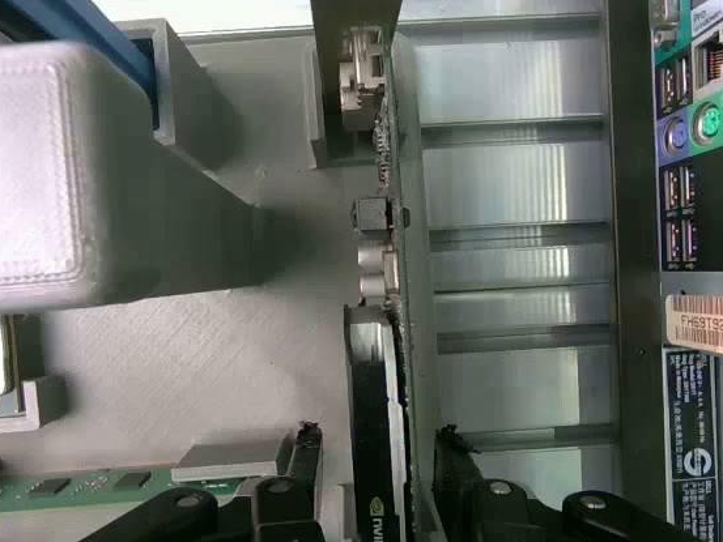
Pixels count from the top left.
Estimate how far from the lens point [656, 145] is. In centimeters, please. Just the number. 23.4
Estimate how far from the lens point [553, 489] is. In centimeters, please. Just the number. 26.1
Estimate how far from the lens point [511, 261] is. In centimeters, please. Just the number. 26.6
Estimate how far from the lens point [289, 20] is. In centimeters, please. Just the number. 26.3
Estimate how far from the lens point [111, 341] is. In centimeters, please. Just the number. 23.5
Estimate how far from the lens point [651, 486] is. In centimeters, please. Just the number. 22.4
